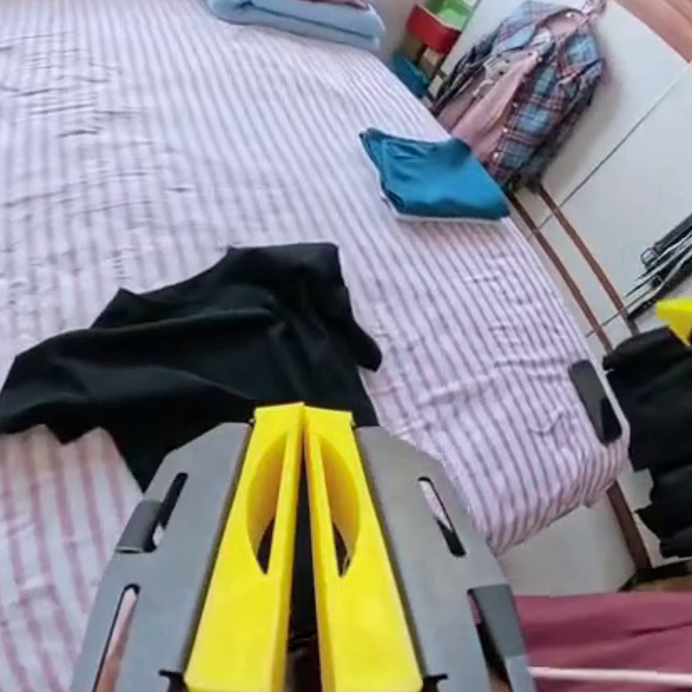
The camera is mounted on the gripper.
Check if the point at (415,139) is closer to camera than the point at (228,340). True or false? False.
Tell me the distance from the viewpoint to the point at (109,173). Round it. Around 3 feet.
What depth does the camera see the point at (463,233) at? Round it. Around 4 feet.
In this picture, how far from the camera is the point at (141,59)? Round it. Around 4 feet.
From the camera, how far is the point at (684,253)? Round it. Around 5 feet.
